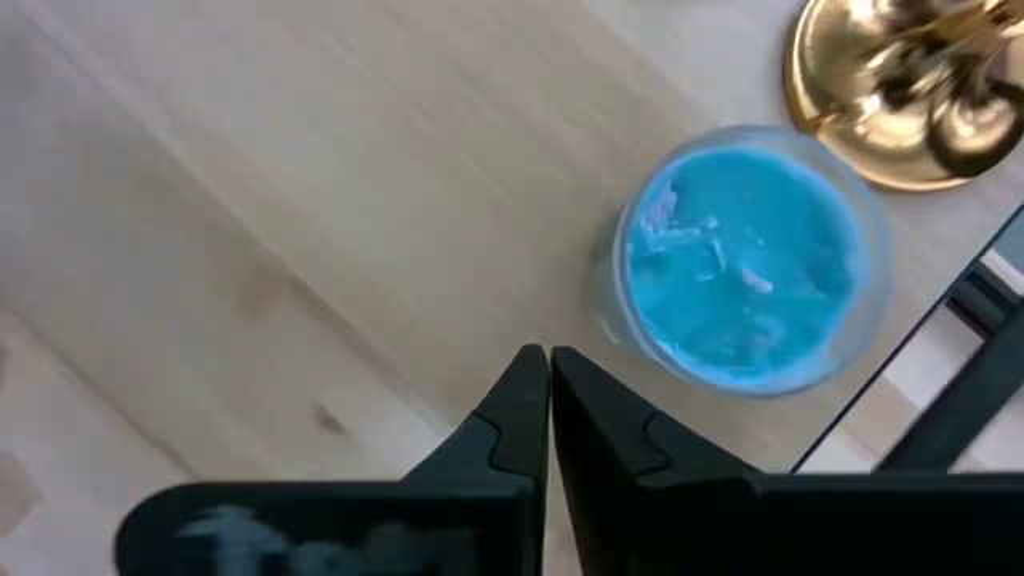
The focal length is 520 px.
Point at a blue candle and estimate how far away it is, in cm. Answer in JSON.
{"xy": [748, 271], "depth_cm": 10.7}
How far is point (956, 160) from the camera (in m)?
0.14
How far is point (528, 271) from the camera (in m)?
0.14
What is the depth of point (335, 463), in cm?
28.0
